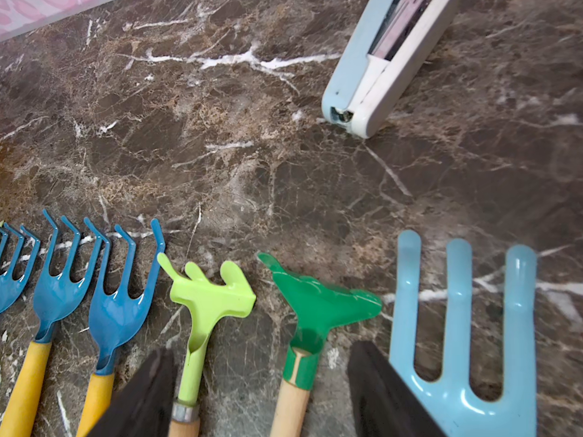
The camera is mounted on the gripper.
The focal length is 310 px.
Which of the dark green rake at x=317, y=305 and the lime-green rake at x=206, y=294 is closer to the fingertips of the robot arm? The dark green rake.
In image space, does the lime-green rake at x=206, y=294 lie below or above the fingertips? Above.
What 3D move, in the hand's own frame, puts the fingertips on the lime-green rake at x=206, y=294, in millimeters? Left by 40 mm, then down by 81 mm, then forward by 112 mm.
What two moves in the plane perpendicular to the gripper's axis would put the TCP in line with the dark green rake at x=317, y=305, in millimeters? Right by 35 mm, then down by 62 mm.
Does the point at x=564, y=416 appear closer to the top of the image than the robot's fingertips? No.
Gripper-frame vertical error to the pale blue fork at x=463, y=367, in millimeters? Down by 62 mm.
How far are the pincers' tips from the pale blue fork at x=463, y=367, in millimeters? 129 mm.
